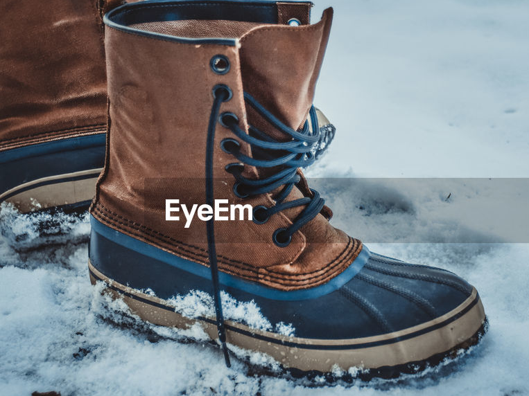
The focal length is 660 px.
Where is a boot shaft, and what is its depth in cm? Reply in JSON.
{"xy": [195, 142], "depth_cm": 47.4}
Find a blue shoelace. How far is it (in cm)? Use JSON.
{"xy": [270, 181], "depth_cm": 49.0}
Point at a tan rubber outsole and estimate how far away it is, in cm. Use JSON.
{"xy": [326, 351], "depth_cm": 49.2}
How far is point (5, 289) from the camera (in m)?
0.586
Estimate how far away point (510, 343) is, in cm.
52.2
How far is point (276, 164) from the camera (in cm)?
48.5
